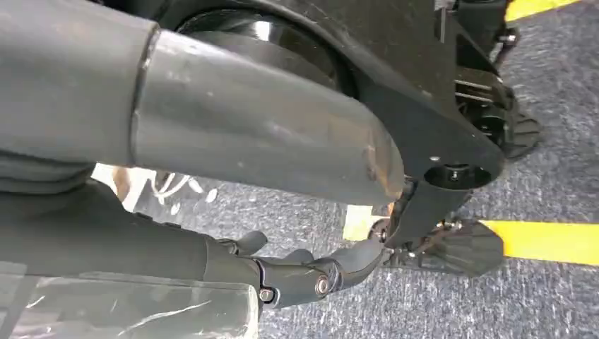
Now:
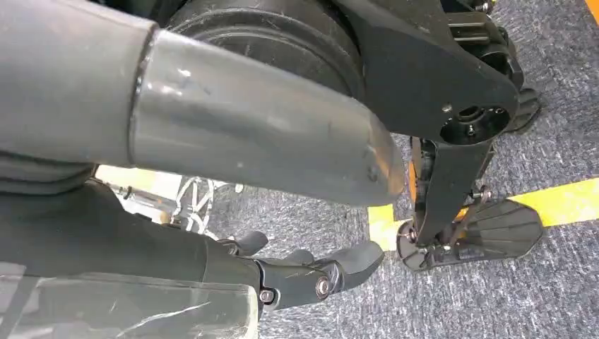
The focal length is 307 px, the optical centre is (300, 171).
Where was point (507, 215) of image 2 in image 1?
[475, 238]
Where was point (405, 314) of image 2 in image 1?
[359, 302]
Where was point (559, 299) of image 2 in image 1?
[497, 322]
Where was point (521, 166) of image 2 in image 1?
[502, 194]
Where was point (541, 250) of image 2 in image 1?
[495, 276]
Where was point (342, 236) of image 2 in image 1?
[319, 216]
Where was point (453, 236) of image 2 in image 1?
[420, 247]
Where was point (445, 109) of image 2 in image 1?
[433, 158]
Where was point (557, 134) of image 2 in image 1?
[545, 172]
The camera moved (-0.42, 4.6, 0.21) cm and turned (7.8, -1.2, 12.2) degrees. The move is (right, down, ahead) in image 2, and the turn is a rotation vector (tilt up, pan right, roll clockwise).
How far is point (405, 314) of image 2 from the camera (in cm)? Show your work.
In image 1: (359, 302)
Lens distortion: small
With the camera's turn undone = (359, 302) rotated by (-7.8, 1.2, -12.2) degrees = (403, 337)
Shift in y = 337 - 314 = 23 px
Pixels from centre = 337 - 171 = 166 px
Depth = (focal length * move down - pixels from centre * move ahead) / shift = (307 * 4.6 - 166 * 0.21) / 23 = (1412.2 - 34.86) / 23 = 1377.34 / 23 = 59.9 cm
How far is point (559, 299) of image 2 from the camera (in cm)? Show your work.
In image 1: (497, 322)
Lens distortion: small
With the camera's turn undone = (497, 322) rotated by (-7.8, 1.2, -12.2) degrees = (556, 329)
Shift in y = 329 - 299 = 30 px
Pixels from centre = 329 - 171 = 158 px
Depth = (focal length * move down - pixels from centre * move ahead) / shift = (307 * 4.6 - 158 * 0.21) / 30 = (1412.2 - 33.18) / 30 = 1379.02 / 30 = 46.0 cm
